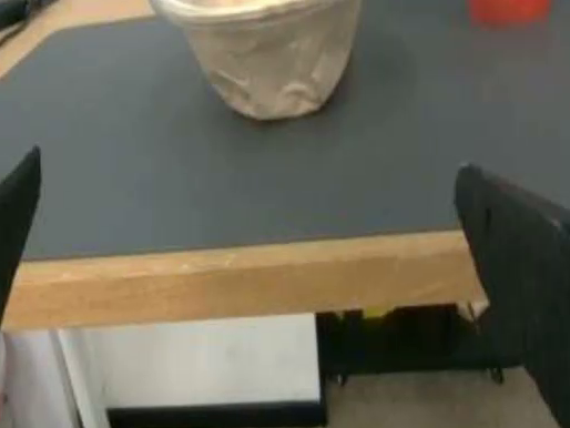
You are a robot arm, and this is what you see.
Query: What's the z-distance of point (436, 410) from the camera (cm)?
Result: 115.1
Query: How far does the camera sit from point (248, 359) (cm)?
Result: 109.9
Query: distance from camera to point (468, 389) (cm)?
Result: 118.4
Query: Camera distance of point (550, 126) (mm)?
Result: 299
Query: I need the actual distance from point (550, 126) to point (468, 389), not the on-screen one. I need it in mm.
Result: 966
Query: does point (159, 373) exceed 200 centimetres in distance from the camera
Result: no
